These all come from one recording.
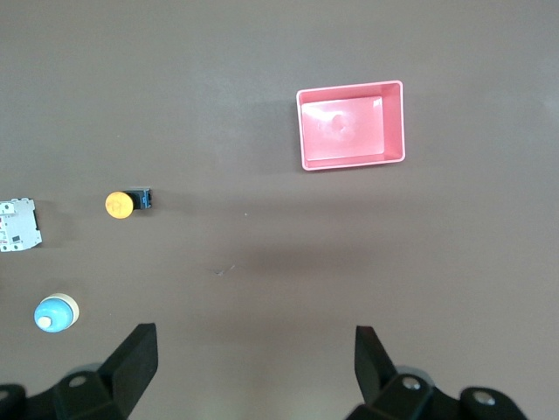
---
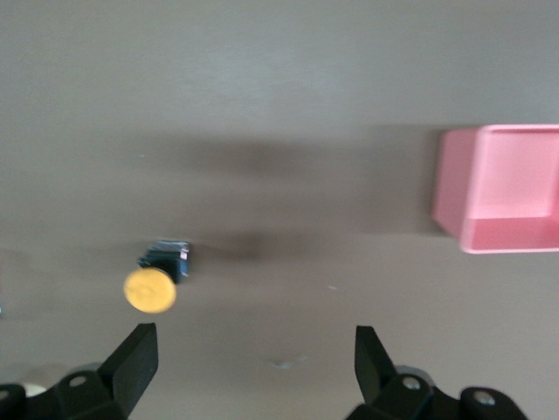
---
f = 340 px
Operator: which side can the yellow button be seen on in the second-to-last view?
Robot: left
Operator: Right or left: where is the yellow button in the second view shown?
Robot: left
